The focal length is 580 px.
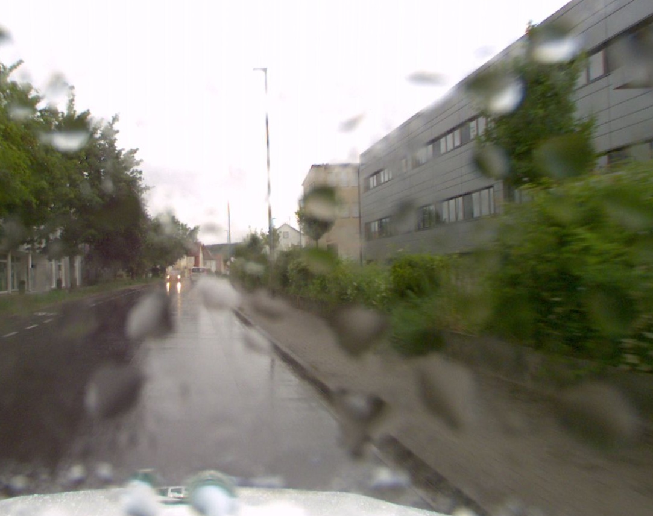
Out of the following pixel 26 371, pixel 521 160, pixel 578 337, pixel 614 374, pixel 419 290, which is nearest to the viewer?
pixel 614 374

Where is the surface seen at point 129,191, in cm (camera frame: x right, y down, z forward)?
(-1223, -408, 3457)

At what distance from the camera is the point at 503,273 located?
23.5 feet

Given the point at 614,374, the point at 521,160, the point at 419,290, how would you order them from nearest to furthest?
1. the point at 614,374
2. the point at 419,290
3. the point at 521,160

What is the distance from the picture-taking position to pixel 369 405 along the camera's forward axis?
6.27 meters

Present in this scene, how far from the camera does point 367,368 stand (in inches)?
337

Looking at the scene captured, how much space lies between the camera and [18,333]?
1286 centimetres

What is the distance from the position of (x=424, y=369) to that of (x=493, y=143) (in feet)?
20.6

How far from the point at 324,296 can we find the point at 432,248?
5645mm

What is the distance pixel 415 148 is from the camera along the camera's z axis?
4352 centimetres

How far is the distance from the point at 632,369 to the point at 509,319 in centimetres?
202

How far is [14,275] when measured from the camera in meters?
43.5

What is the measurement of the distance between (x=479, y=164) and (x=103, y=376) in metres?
8.36

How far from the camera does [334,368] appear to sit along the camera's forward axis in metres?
8.55

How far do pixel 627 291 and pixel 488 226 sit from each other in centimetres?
201

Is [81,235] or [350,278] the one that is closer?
[350,278]

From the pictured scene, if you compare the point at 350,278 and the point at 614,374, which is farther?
the point at 350,278

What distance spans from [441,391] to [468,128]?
7160 millimetres

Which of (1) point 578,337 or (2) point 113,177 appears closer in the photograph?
(1) point 578,337

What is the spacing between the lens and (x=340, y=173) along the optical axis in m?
65.5

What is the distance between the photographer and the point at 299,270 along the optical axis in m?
20.3

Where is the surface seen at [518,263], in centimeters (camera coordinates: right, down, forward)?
(179, 6, 652)

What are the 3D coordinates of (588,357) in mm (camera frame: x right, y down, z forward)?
(2313, 924, 6276)
